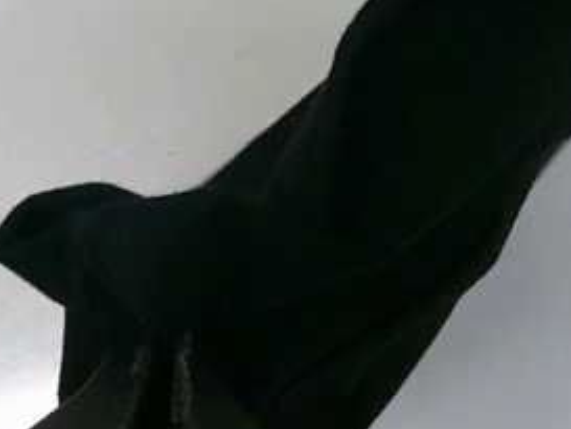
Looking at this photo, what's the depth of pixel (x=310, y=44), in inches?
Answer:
17.7 inches
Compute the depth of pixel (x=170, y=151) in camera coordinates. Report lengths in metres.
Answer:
0.439 metres
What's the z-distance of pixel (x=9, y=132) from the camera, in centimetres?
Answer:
44.0 centimetres
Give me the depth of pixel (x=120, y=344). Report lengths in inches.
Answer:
5.0 inches
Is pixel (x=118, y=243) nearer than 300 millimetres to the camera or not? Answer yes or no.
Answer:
yes
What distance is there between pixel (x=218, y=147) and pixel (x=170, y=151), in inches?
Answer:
1.0 inches
